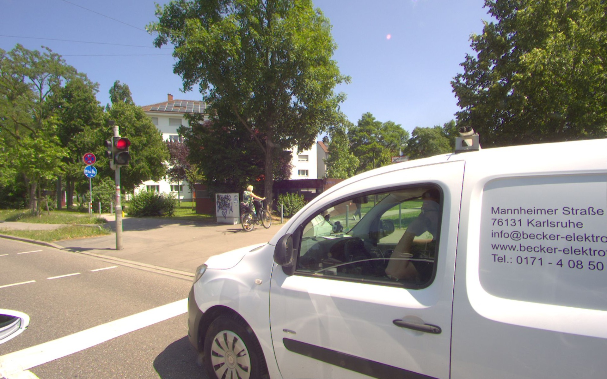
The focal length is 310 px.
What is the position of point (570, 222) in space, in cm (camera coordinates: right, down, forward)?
(116, 12, 135)

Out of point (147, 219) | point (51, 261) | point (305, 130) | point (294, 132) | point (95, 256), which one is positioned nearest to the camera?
point (51, 261)

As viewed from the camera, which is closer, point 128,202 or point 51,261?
point 51,261

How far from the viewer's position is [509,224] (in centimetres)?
141

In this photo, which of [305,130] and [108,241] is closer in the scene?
[108,241]

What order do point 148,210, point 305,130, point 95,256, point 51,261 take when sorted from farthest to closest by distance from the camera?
1. point 148,210
2. point 305,130
3. point 95,256
4. point 51,261

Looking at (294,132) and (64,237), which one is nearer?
(64,237)

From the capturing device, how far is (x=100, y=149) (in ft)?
104

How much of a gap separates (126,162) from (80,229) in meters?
4.76

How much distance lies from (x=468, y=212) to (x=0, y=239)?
49.4 ft

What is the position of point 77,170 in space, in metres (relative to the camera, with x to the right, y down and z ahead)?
(-21.80, -2.26, 29.89)

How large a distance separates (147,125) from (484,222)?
32588 mm

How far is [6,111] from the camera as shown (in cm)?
2532

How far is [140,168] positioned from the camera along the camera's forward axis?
28528 millimetres

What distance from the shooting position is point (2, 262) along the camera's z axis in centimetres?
710

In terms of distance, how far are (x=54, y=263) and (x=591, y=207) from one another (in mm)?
9110

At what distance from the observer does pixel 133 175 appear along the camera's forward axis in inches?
1164

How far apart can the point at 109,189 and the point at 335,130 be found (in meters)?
19.7

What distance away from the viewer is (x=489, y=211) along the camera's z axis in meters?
1.51

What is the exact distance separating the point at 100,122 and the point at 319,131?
97.0 feet

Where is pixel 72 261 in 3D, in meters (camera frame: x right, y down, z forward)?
(-5.51, 1.51, 7.39)

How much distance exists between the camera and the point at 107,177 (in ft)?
89.9

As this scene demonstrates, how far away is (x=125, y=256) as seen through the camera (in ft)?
25.9
